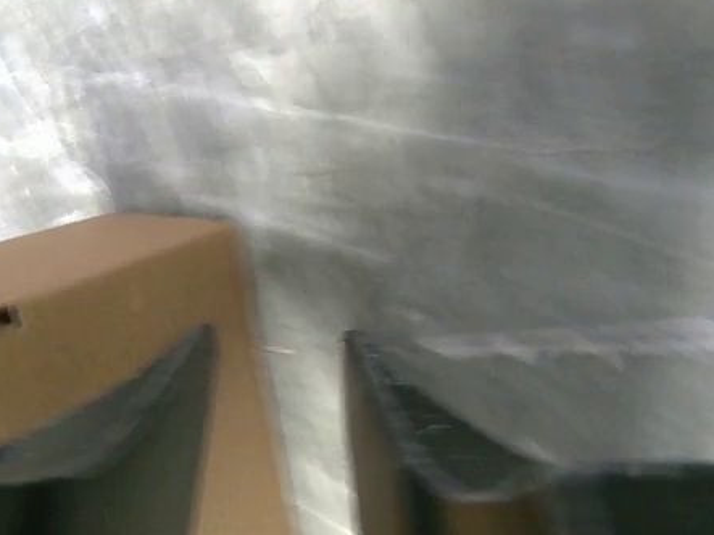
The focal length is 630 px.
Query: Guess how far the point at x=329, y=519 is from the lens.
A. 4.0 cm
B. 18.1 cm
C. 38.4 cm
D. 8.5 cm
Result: B
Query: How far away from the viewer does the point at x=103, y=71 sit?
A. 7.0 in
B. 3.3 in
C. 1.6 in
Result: A
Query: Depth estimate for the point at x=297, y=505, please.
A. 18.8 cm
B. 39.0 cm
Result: A
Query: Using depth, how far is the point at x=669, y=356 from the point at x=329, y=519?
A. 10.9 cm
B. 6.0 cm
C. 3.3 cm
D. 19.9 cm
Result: A
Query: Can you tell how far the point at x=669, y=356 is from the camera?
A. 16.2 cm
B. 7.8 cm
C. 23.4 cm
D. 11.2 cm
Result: D
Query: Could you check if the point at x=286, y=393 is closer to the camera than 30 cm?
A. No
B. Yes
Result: B
